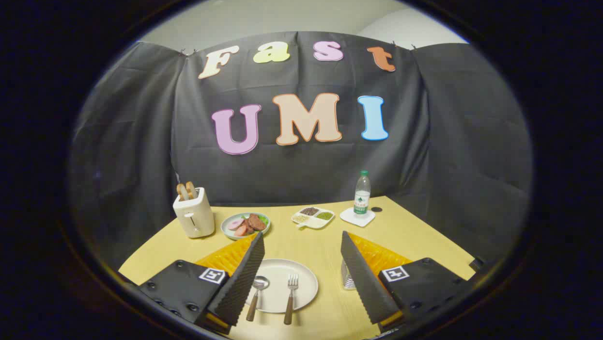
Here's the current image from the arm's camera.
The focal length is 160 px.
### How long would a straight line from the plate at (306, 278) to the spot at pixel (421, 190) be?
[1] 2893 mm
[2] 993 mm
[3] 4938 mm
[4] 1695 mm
[2] 993 mm

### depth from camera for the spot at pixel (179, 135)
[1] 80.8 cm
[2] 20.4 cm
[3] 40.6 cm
[1] 80.8 cm

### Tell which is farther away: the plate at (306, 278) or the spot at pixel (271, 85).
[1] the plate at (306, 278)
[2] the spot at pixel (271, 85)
[2] the spot at pixel (271, 85)

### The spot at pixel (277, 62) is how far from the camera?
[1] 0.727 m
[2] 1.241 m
[1] 0.727 m

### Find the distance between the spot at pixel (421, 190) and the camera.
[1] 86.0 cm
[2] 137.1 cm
[1] 86.0 cm

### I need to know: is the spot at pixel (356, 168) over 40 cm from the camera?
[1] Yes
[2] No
[1] Yes

